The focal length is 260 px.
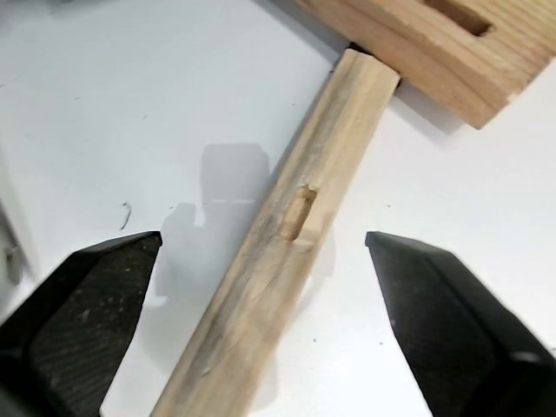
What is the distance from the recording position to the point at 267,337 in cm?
11.9

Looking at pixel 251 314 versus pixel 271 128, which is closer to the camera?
pixel 251 314

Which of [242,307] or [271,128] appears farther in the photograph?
[271,128]

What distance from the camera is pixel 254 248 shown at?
0.134m

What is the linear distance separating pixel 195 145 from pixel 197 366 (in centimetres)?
12.9

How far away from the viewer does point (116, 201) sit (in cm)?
17.7

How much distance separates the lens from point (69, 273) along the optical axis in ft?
0.212

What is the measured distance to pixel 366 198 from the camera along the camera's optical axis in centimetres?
15.3

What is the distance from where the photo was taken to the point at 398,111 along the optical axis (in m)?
0.159

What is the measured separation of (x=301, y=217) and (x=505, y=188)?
11.4 centimetres

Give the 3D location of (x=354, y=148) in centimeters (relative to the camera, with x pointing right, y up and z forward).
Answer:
(4.5, 4.1, 14.3)

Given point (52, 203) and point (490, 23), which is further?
point (52, 203)

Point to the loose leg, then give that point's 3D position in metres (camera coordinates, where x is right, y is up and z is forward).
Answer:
[287, 251], at (0.007, -0.014, 0.128)

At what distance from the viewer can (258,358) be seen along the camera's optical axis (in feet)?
0.386

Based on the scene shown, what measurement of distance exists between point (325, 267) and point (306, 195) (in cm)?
4.3

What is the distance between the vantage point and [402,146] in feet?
0.508

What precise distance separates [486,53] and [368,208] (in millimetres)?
93

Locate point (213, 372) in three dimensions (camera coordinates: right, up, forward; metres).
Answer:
(-0.026, -0.065, 0.116)
